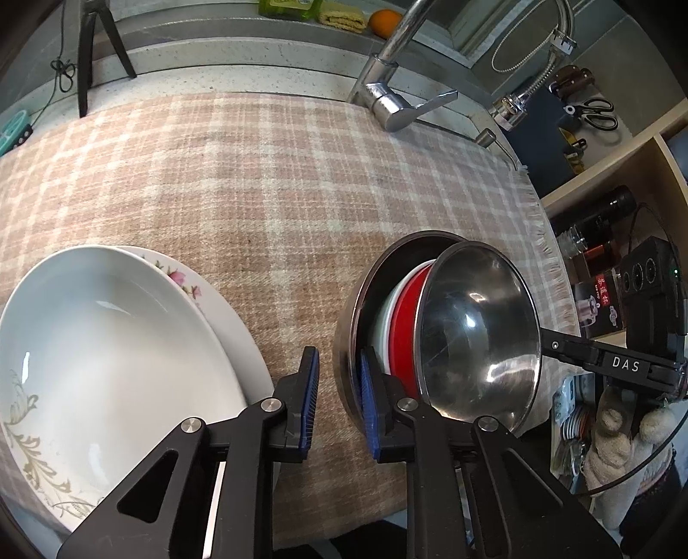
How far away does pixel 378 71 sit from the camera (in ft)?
0.763

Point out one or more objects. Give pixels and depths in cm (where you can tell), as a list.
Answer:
- checked cloth (258, 193): 19.4 cm
- tap (388, 99): 24.5 cm
- deep white bowl (103, 343)
- smaller shiny steel bowl (477, 340): 14.8 cm
- big steel bowl (344, 353)
- flowered plate (188, 288)

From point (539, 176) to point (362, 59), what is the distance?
41.4cm

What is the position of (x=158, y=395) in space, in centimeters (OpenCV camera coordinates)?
(-10.4, 6.3, 11.6)

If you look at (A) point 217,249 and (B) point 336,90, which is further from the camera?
(B) point 336,90

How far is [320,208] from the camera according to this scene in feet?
0.688

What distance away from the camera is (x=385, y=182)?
247mm

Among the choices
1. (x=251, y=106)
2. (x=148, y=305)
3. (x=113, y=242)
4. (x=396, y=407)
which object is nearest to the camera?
(x=396, y=407)

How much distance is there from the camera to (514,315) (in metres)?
0.143

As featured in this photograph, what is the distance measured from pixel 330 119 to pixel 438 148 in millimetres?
158

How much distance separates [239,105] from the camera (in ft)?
0.701

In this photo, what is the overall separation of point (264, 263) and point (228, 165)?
0.094 meters

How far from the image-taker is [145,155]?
6.48 inches

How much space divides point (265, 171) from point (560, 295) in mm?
493

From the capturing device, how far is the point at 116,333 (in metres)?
0.116

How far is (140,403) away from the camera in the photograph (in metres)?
0.114

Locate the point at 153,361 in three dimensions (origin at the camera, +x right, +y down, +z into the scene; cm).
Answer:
(-10.6, 4.3, 12.0)

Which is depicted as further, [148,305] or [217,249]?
[217,249]
